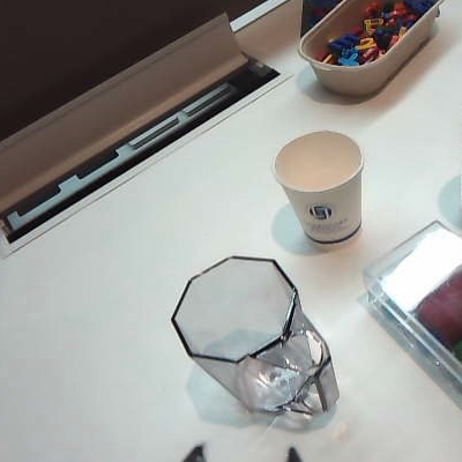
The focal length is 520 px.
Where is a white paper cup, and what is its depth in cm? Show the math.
Position in the image: (317, 168)
Opposite edges: (303, 137), (354, 232)
Size in pixels = √((354 - 303)² + (232 - 137)²) = 108 px
Real size ≈ 9.2 cm
Distance from the camera = focal length · real size / size in pixels = 520 · 9.2 / 108 = 44.3 cm
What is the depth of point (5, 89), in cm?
59.4
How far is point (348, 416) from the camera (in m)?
0.372
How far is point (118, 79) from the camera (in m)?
0.629
